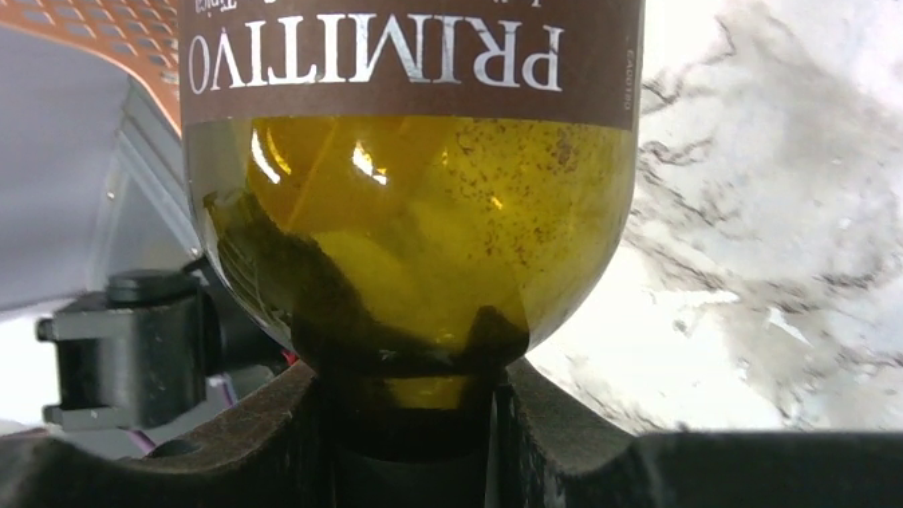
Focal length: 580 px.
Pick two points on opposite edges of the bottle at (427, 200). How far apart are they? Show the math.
Physical span ≈ 7.6 cm
Edge pixels: (193, 200), (630, 200)
Apparent span = 630 - 193 = 437 px
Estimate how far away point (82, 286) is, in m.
0.66
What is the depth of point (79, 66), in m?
0.51
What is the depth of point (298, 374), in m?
0.11
